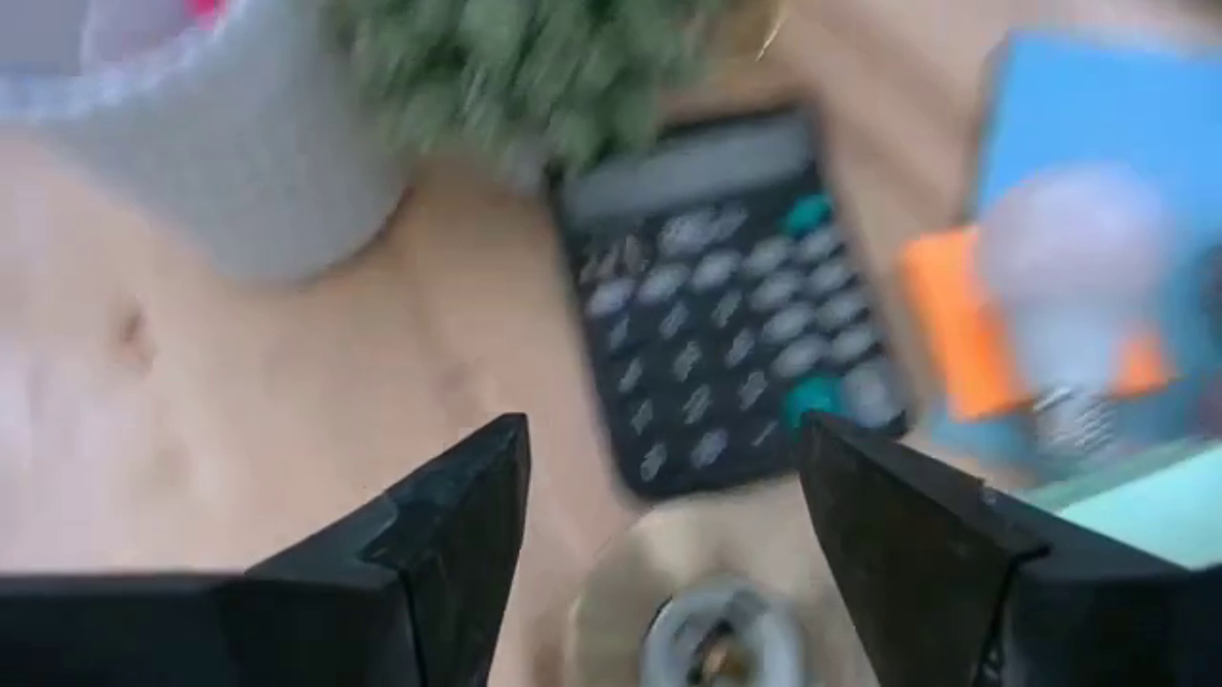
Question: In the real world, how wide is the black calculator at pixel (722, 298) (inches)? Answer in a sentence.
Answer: Side to side, the width of the black calculator at pixel (722, 298) is about 4.4 inches.

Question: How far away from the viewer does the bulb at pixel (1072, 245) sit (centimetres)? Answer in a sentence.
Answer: Relative to the camera, the bulb at pixel (1072, 245) sits at a depth of 22.9 centimetres.

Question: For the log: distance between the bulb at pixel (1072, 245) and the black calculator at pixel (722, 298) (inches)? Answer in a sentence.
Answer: From the bulb at pixel (1072, 245) to the black calculator at pixel (722, 298) it is 5.1 inches.

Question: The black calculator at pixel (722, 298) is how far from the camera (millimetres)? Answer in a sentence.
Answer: Seen from the camera, the black calculator at pixel (722, 298) lies at a depth of 248 millimetres.

